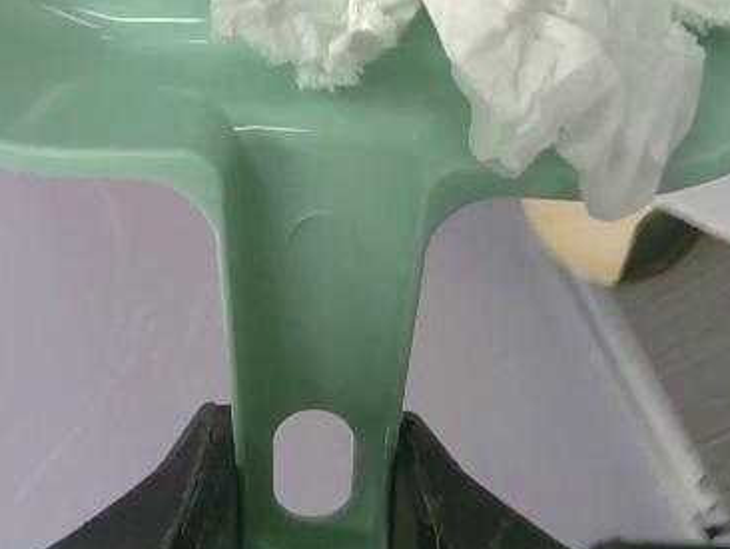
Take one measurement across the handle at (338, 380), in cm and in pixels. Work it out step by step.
Real span ≈ 2.5 cm
Opposite edges: (233, 367), (403, 389)
Span in the image = sqrt((403 - 233)^2 + (389 - 367)^2) = 171 px
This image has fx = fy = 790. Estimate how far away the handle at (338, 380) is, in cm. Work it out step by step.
Distance = focal length * real span / span in the image = 790 * 2.5 / 171 = 11.5 cm
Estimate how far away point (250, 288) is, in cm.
10.9
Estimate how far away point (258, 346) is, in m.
0.113
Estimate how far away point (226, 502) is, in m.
0.101
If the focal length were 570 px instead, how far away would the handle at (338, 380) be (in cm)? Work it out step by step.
Distance = focal length * real span / span in the image = 570 * 2.5 / 171 = 8.3 cm
